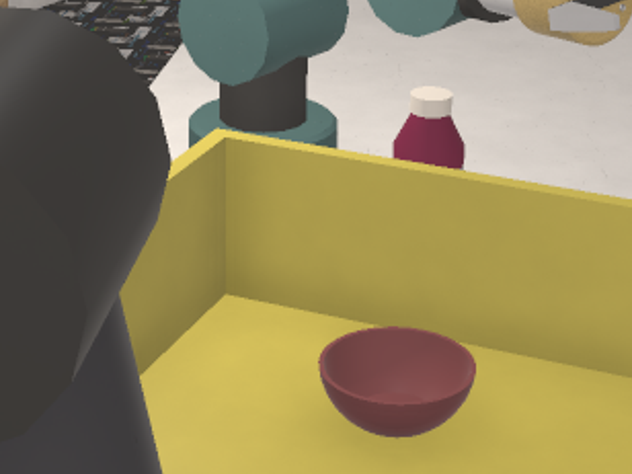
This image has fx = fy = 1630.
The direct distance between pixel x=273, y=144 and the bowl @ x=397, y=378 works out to 17.9 centimetres.
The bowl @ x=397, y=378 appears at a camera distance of 101.7 centimetres.
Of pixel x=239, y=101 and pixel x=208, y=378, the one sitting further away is pixel x=239, y=101.
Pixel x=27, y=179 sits 26.2 centimetres from the camera.
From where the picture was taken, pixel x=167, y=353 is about 106.1 centimetres away.
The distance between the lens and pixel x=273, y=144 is 107.9 centimetres.
